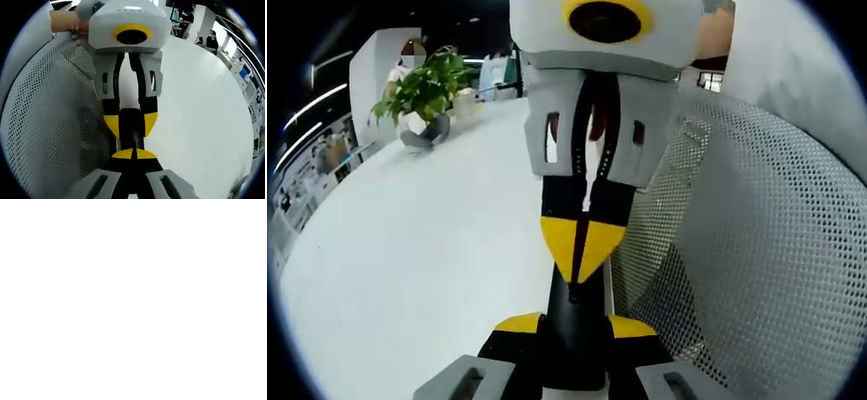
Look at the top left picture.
Q: Estimate depth: the remote at column 131, row 139.
1: 12.2 cm 2: 23.8 cm 3: 6.3 cm
A: 1
Q: From the camera's point of view, how much farther is pixel column 128, row 85 than pixel column 110, row 87?
1: 21.3 cm 2: 9.7 cm
A: 2
Q: Which sits in front relative to the camera, pixel column 103, row 79 or the table at column 199, row 124?
1: pixel column 103, row 79 2: the table at column 199, row 124
A: 1
Q: In this picture, how far from the camera is pixel column 121, row 142?
1: 12.8 cm 2: 18.1 cm
A: 1
